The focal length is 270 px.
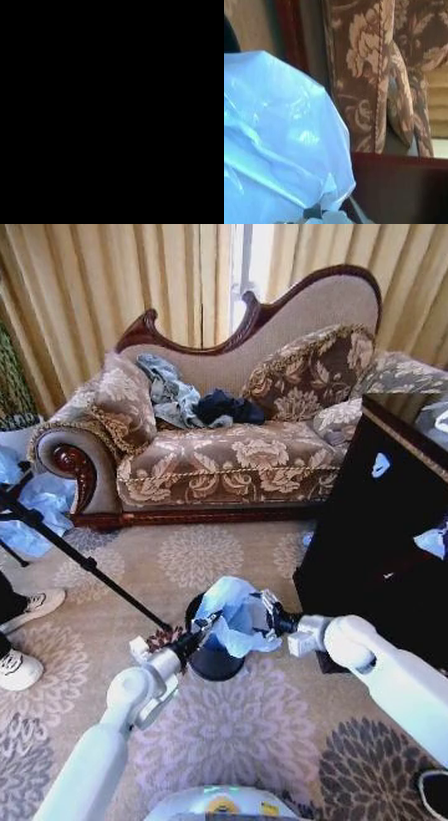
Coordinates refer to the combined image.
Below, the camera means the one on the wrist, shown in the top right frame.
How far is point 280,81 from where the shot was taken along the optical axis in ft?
0.875

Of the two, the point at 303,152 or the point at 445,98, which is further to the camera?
the point at 445,98

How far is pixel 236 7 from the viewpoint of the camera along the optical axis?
0.791 metres

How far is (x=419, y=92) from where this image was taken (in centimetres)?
169.3

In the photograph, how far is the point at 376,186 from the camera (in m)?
0.759

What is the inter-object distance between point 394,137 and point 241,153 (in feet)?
3.900

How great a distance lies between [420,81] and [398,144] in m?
0.520

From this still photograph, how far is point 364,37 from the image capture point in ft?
2.873

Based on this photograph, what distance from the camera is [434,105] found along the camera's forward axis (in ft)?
10.098

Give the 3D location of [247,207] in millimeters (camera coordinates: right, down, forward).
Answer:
(-76, 62, 222)

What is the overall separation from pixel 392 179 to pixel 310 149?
535 millimetres

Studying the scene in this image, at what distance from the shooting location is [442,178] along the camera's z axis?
28.94 inches

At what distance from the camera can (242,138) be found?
240 millimetres

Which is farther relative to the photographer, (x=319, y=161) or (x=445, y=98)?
(x=445, y=98)

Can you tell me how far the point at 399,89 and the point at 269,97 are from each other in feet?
3.523

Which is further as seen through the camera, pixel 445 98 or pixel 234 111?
pixel 445 98

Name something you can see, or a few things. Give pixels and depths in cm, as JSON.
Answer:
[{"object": "bag", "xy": [229, 164], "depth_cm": 22.5}]

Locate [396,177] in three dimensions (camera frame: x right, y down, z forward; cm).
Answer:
(16.5, 13.5, 75.6)
